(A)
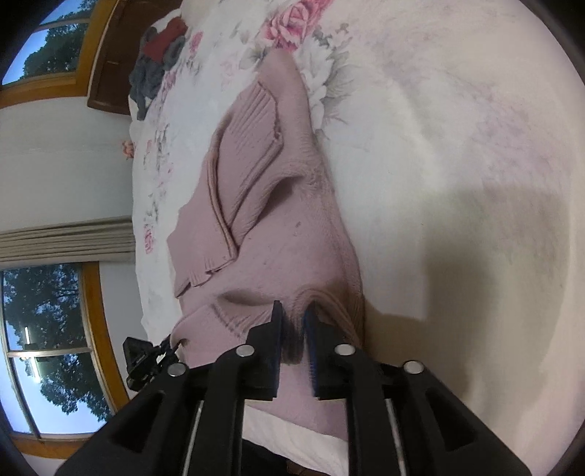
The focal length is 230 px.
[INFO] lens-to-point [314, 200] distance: 15.5 cm
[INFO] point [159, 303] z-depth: 65.0 cm
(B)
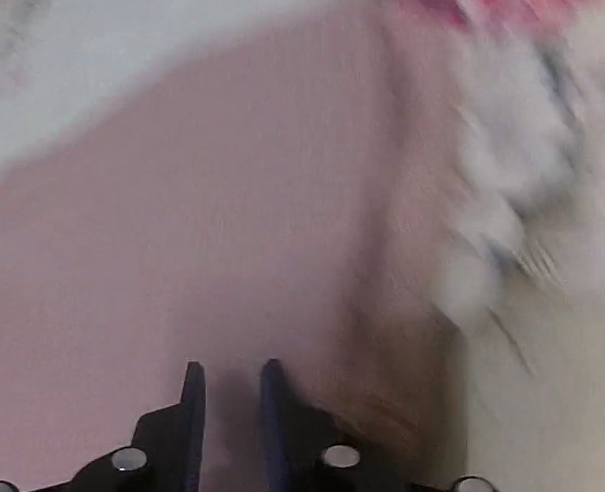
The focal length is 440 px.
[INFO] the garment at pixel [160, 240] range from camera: 20.6 cm
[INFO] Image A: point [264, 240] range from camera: 21.1 cm
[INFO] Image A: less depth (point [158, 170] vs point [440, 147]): point [440, 147]
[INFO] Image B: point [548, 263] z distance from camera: 12.2 cm
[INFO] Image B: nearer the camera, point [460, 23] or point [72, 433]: point [460, 23]
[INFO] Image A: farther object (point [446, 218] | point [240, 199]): point [240, 199]
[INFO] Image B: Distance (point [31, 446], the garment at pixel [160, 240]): 14.9 cm
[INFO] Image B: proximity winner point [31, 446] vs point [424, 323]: point [424, 323]
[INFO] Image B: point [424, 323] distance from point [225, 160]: 12.1 cm
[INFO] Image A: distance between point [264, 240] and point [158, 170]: 66.5 cm
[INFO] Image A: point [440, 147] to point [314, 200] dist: 9.2 cm
